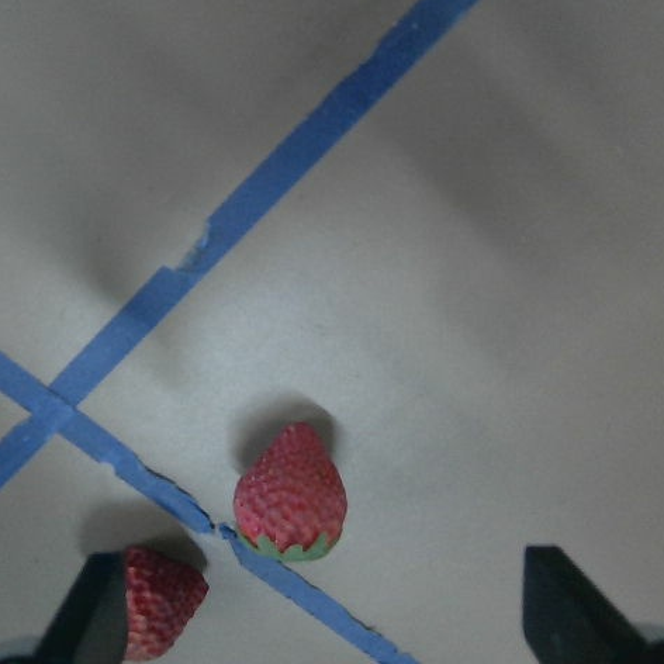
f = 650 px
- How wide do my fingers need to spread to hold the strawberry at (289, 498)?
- 1.1 inches
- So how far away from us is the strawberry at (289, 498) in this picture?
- 6.7 inches
